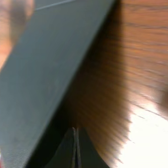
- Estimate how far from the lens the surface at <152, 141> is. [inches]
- 4.1 in
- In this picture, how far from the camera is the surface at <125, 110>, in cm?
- 12.1 cm
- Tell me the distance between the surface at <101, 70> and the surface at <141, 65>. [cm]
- 3.9 cm
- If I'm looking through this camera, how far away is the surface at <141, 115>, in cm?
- 11.0 cm
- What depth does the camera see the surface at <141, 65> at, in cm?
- 10.7 cm
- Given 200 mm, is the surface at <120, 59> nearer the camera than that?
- yes
